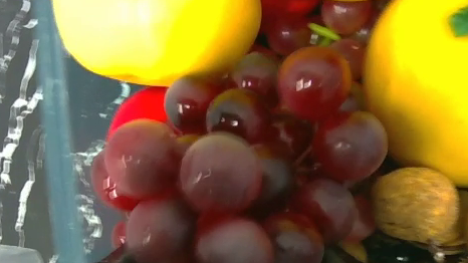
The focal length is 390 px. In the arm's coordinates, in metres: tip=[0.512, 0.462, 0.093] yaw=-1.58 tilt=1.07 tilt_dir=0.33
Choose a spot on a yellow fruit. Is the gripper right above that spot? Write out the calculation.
Yellow fruit: at (153, 13)
Spot straight below the gripper: (305, 235)
Offset right in the picture ≈ -0.010 m
Offset up in the picture ≈ 0.078 m
Picture right, in the arm's axes = (cos(yaw), sin(yaw)) = (cos(-1.58), sin(-1.58)) = (-0.009, -1.000)
Picture up, in the arm's axes = (-sin(yaw), cos(yaw)) = (1.000, -0.009)
Move = offset right × picture right + offset up × picture up = -0.010 × (-0.009, -1.000) + 0.078 × (1.000, -0.009) = (0.078, 0.009) m
Goal = tip + move = (0.512, 0.462) + (0.078, 0.009) = (0.590, 0.471) m
Distance to move = √(0.078² + 0.009²) = 0.079 m
Lined up (within 0.02 m)? 0.079 ≥ 0.02, so no
